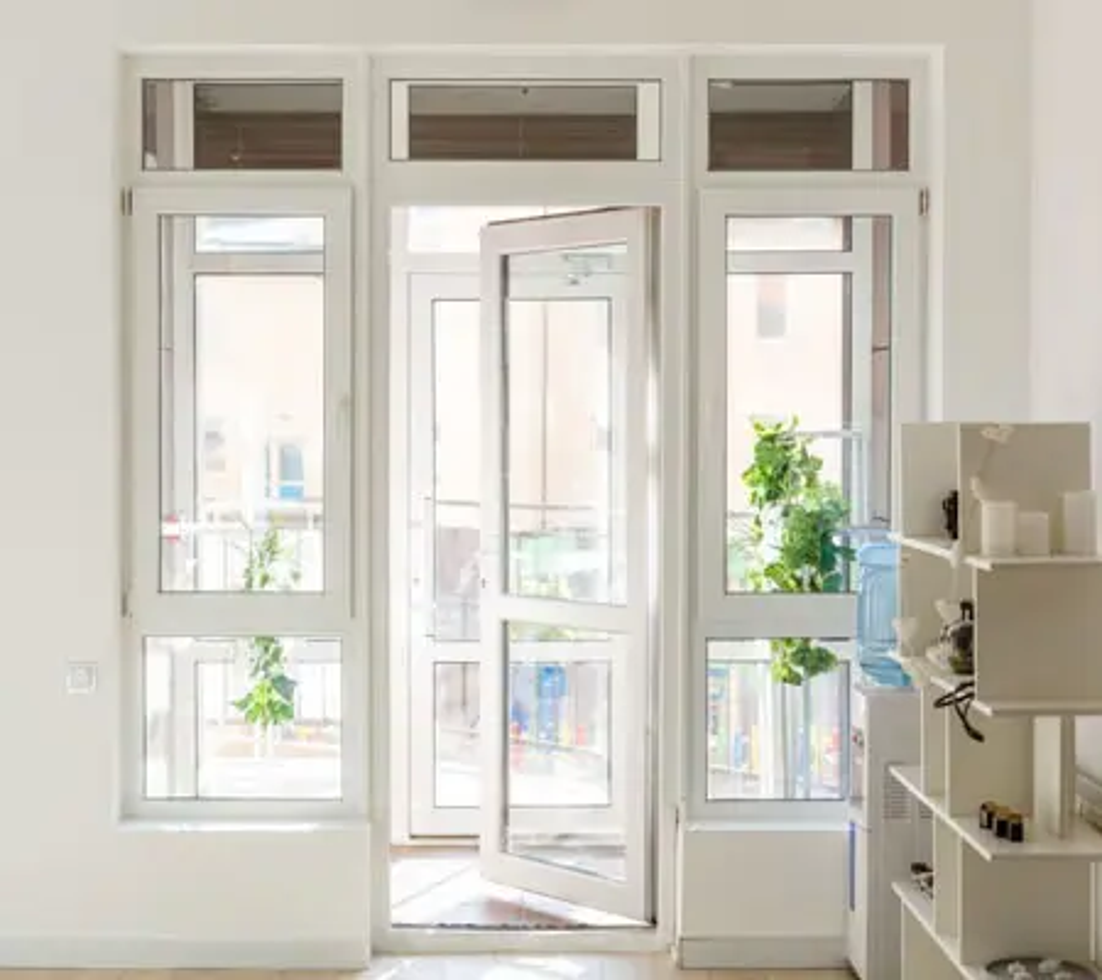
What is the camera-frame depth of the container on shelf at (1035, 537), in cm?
308.4
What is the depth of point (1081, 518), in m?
3.13
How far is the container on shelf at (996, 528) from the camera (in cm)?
306.1
